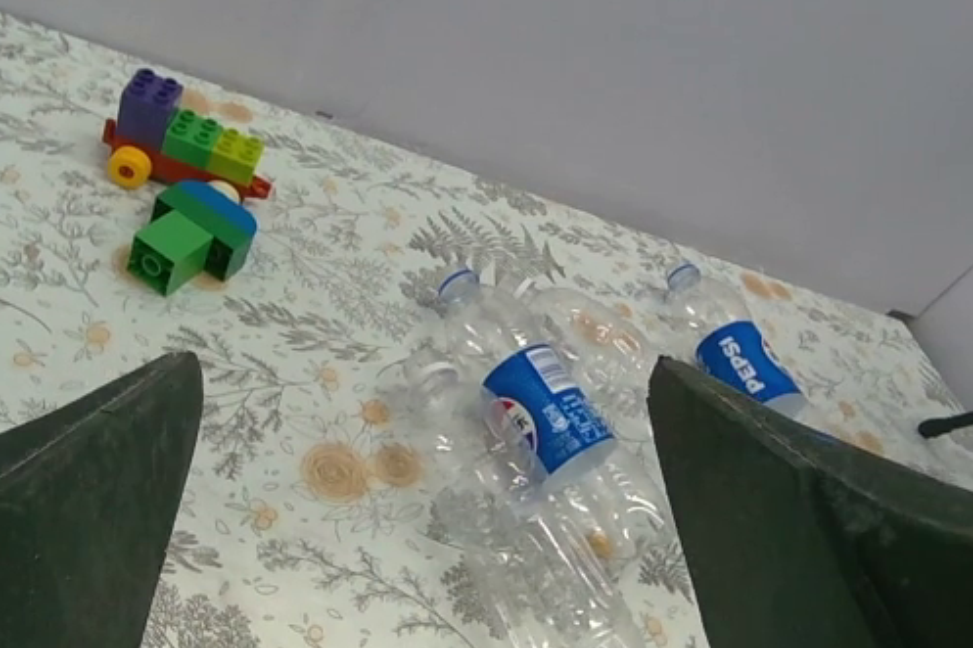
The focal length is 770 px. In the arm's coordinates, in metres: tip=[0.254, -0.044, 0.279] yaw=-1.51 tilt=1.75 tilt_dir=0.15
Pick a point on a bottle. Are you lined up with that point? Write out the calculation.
Bottle: at (572, 633)
Where the gripper would land if lowered vertically: below the picture
Gap right in the picture ≈ 0.206 m
Gap up in the picture ≈ 0.108 m
Picture right, in the arm's axes = (cos(yaw), sin(yaw)) = (cos(-1.51), sin(-1.51)) = (0.061, -0.998)
Picture up, in the arm's axes = (-sin(yaw), cos(yaw)) = (0.998, 0.061)
Move = gap right × picture right + gap up × picture up = 0.206 × (0.061, -0.998) + 0.108 × (0.998, 0.061) = (0.120, -0.199) m
New position = tip + move = (0.254, -0.044) + (0.120, -0.199) = (0.374, -0.243) m
Distance to move = √(0.120² + (-0.199)²) = 0.232 m
Lined up (within 0.02 m)? 0.232 ≥ 0.02, so no
